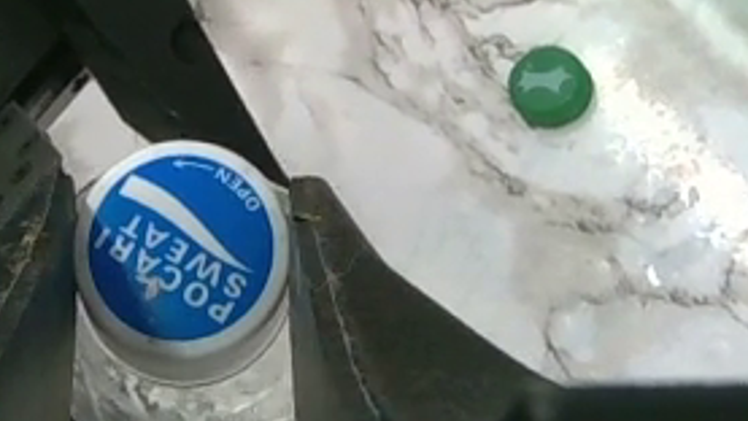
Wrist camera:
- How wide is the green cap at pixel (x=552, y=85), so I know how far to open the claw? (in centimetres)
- Something like 3.1 cm.
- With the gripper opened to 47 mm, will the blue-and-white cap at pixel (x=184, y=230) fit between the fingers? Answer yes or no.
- yes
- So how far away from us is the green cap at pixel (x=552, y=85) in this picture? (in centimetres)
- Somewhere near 39.7 cm.
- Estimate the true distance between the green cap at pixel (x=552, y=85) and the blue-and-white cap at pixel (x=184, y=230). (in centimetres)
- Looks like 29.8 cm.
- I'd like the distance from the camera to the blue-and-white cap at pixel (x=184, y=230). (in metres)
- I'd estimate 0.127 m.
